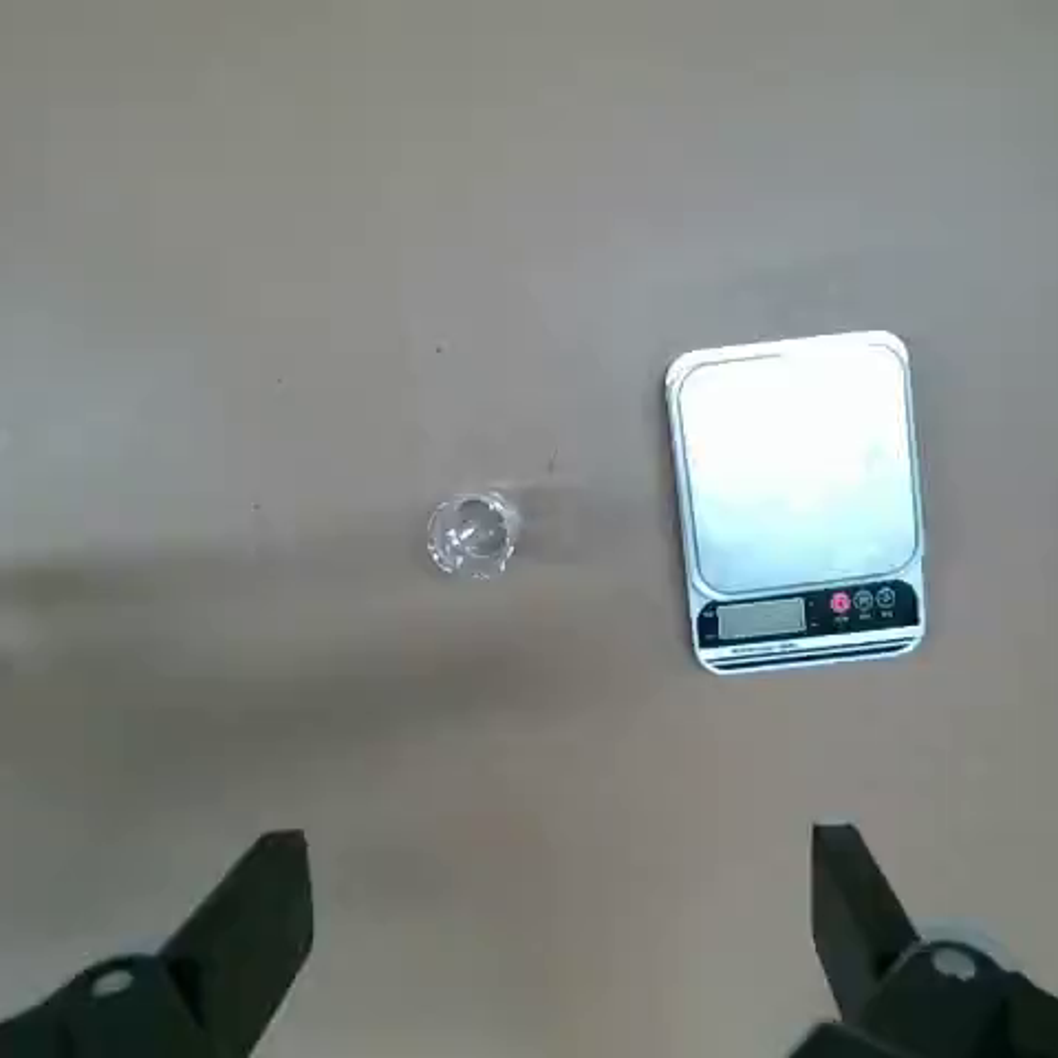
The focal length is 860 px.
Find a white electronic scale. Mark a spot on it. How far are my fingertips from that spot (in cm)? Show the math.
Where the fingertips would meet: pixel (568, 831), depth: about 15.6 cm
White electronic scale: pixel (796, 499), depth: about 51.4 cm
Ahead = object depth - fingertip depth = 51.4 - 15.6 = 35.8 cm
Right of the fingertips: about 11.8 cm
Down from the fingertips: about -7.5 cm
Total distance = sqrt(ahead^2 + right^2 + down^2) = sqrt(35.8^2 + 11.8^2 + (-7.5)^2) = 38.4 cm
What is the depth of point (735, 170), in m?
0.518
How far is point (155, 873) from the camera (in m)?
0.579
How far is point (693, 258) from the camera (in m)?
0.525
